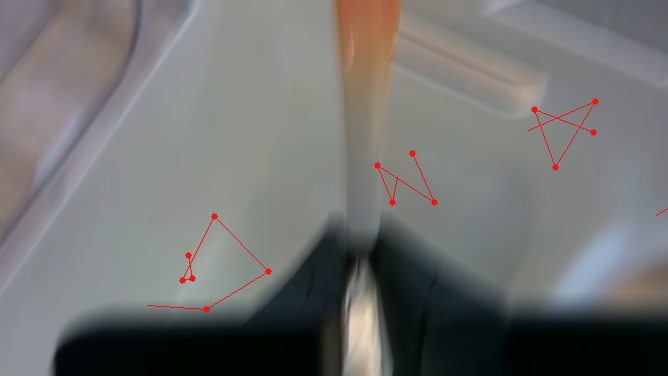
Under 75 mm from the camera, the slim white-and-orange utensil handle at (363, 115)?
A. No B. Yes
A. No
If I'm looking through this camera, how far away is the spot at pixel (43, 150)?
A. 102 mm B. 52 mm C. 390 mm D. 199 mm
D. 199 mm
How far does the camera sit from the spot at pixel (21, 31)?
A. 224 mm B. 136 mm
A. 224 mm
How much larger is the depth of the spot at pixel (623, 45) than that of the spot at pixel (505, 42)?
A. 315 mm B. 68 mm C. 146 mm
B. 68 mm
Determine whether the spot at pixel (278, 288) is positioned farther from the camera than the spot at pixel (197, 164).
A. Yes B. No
B. No
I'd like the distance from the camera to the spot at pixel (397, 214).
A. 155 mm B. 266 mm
A. 155 mm
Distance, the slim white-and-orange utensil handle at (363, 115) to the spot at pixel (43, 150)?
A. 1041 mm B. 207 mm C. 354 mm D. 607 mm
B. 207 mm
